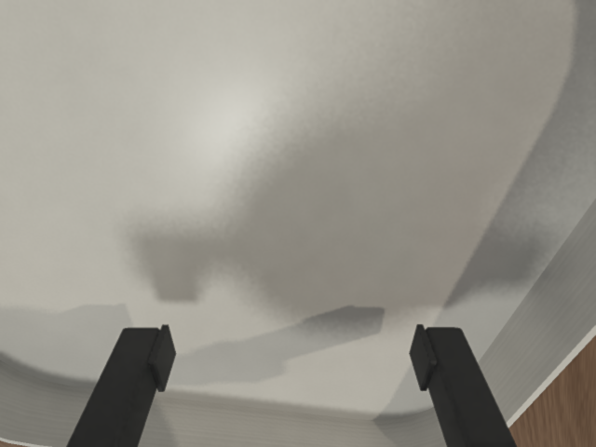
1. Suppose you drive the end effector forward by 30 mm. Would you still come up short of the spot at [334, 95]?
No
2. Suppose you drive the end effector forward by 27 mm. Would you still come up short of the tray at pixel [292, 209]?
No
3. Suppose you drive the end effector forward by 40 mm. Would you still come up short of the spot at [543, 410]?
No
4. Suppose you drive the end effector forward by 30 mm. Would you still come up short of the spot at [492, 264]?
No
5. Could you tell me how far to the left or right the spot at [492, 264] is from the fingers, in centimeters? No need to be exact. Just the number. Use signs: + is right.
7
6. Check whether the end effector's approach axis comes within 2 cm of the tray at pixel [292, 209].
No
